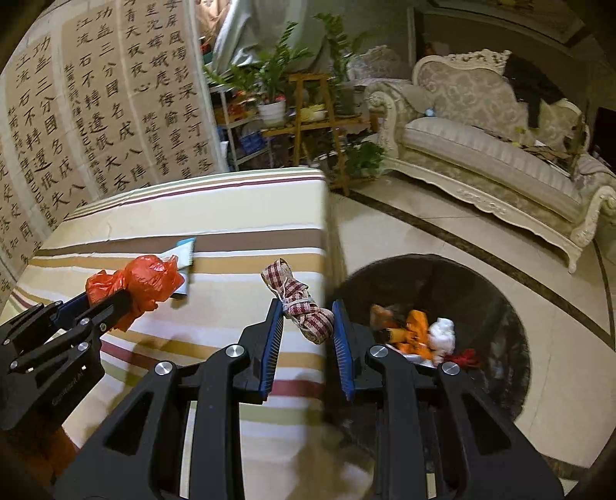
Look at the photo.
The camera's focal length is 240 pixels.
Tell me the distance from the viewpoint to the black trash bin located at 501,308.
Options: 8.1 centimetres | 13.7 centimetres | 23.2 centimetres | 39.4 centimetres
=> 23.2 centimetres
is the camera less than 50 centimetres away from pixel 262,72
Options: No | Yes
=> No
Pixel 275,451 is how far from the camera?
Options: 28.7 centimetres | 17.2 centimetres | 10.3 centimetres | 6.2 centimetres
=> 10.3 centimetres
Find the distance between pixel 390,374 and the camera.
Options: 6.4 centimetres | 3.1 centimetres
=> 6.4 centimetres
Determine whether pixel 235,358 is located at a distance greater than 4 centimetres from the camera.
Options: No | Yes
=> Yes
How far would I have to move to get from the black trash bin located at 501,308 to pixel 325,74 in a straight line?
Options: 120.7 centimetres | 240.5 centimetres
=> 120.7 centimetres
